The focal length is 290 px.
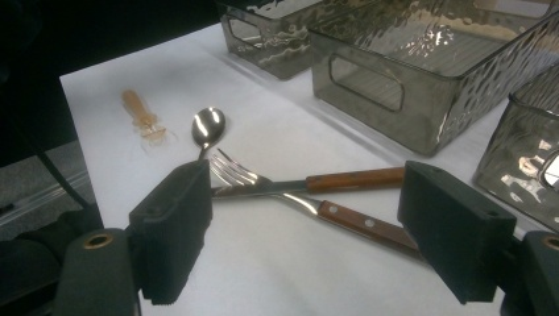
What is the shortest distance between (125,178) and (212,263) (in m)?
0.14

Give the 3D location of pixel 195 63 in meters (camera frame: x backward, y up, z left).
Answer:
(-0.432, 0.143, 0.126)

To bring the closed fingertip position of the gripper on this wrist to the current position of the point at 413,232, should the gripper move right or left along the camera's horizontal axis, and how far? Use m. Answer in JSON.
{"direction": "right", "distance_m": 0.035}

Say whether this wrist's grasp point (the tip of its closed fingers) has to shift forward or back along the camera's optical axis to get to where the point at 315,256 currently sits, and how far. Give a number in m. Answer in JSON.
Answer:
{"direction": "forward", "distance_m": 0.081}

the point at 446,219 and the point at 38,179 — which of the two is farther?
the point at 38,179

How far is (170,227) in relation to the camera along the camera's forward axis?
6.7cm

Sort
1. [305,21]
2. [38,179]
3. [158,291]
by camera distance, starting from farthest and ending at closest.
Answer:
[38,179] → [305,21] → [158,291]

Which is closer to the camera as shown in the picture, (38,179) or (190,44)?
(190,44)

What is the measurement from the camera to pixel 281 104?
328 mm

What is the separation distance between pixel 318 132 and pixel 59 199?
126.9cm

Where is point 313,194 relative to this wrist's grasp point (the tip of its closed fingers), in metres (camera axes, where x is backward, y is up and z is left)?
(-0.117, -0.022, -0.018)

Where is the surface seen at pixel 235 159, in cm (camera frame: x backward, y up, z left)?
(-27.1, -0.2, 4.1)

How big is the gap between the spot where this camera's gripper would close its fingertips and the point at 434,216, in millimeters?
48

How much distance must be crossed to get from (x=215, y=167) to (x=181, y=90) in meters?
0.17

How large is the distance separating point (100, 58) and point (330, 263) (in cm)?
124.5

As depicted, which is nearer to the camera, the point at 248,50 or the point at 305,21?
the point at 305,21

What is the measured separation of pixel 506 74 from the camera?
243 mm

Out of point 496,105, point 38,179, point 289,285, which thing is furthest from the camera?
point 38,179

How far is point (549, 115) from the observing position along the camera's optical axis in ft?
0.51

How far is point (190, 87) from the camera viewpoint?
1.253 ft

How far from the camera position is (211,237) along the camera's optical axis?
213 millimetres

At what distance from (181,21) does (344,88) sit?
43.15 inches

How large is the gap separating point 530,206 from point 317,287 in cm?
15.0

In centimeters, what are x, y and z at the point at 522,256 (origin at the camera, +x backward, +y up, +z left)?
(-6.2, -2.1, -5.3)

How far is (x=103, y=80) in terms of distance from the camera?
0.43 m

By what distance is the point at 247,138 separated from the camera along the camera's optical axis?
0.957 feet

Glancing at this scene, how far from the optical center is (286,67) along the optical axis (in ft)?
1.17
